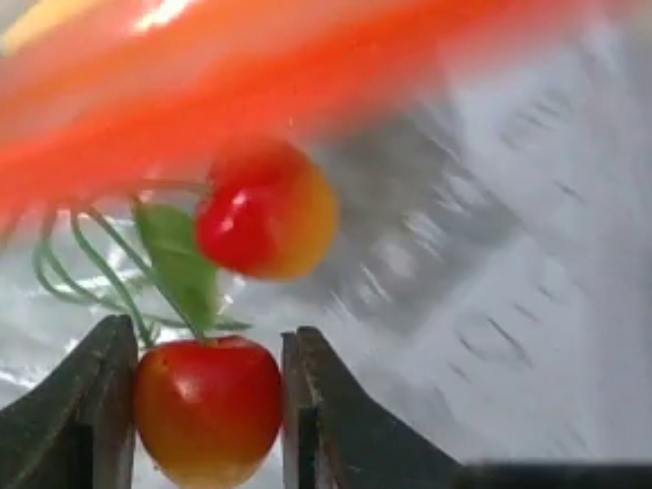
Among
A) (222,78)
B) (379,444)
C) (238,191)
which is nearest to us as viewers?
(379,444)

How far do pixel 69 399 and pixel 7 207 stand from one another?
8.6cm

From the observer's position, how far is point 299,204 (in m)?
0.145

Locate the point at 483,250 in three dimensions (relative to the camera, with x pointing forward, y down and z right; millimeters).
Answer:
(177, 1, 30)

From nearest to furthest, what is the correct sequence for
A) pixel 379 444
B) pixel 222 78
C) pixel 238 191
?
pixel 379 444 < pixel 238 191 < pixel 222 78

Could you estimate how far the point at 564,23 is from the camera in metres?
0.164

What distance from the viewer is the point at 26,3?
16.9 cm

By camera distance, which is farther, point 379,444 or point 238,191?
point 238,191

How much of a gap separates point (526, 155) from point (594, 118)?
0.014 metres

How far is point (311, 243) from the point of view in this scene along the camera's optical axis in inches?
5.87

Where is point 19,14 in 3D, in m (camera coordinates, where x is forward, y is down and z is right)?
(0.170, -0.045, -0.060)

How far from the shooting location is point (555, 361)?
0.181 m

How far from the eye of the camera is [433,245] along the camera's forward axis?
17.8cm

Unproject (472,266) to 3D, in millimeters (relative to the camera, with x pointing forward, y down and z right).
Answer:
(178, 4, 28)

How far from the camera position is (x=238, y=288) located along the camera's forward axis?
182mm

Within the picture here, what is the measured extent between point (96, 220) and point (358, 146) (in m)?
0.054

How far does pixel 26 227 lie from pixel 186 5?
57 millimetres

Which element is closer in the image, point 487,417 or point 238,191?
point 238,191

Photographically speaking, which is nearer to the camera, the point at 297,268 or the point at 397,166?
the point at 297,268

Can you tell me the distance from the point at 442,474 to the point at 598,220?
10.1 centimetres

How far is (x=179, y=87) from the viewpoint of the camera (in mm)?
167

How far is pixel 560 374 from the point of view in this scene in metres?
0.181
